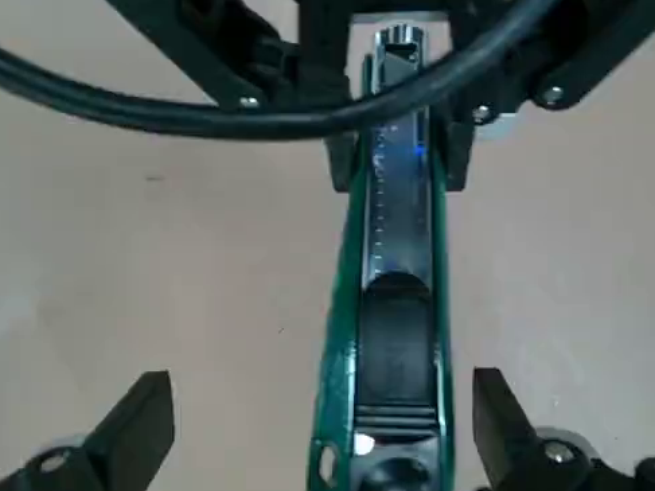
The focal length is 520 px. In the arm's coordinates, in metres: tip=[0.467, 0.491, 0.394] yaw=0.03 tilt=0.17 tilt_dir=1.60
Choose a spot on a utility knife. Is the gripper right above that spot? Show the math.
Utility knife: at (386, 311)
Where the gripper would land: (326, 373)
Error right in the image ≈ 0.017 m
Error up in the image ≈ 0.022 m
Image right, in the arm's axes = (cos(yaw), sin(yaw)) = (cos(0.03), sin(0.03)) = (1.000, 0.030)
Image up, in the arm's axes = (-sin(yaw), cos(yaw)) = (-0.030, 1.000)
Move = error right × image right + error up × image up = 0.017 × (1.000, 0.030) + 0.022 × (-0.030, 1.000) = (0.016, 0.023) m
Target = tip + move = (0.467, 0.491) + (0.016, 0.023) = (0.483, 0.514) m
Distance to move = √(0.016² + 0.023²) = 0.028 m
Lined up (within 0.02 m)? 0.028 ≥ 0.02, so no
